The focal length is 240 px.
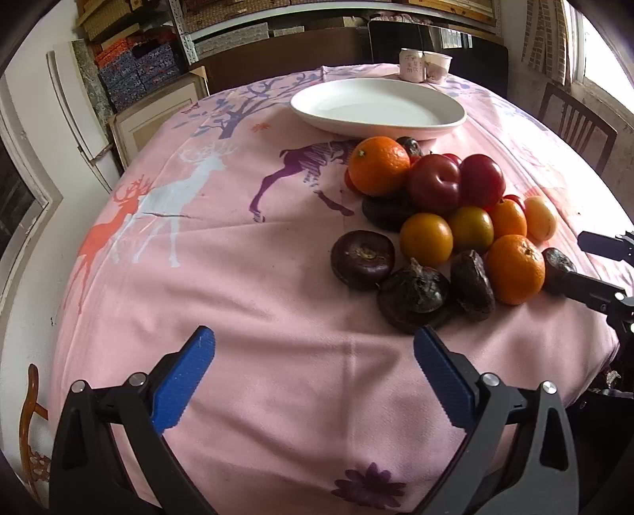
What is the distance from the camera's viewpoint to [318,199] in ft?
0.696

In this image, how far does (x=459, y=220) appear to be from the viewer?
141 millimetres

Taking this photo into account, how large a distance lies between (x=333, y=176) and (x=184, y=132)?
0.381 meters

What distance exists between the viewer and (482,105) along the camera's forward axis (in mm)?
331

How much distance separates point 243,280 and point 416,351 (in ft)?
0.401

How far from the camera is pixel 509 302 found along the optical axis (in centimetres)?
11.6

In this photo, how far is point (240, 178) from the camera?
253 mm

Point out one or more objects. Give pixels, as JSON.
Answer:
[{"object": "wooden chair", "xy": [575, 123]}]

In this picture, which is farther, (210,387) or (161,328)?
(161,328)

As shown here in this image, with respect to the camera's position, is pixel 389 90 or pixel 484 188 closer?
pixel 484 188

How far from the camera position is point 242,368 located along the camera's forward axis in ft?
0.422

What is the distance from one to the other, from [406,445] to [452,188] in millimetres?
149

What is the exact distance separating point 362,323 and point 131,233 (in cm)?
26.0

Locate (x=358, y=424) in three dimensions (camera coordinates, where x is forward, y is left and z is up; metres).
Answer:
(0.099, -0.022, -0.080)

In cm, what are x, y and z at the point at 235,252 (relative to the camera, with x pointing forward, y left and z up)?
(18.7, 6.2, 0.7)

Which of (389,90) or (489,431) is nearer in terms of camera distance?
(489,431)

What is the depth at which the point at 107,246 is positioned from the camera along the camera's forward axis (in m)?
0.213

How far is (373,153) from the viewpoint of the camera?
14.8 cm
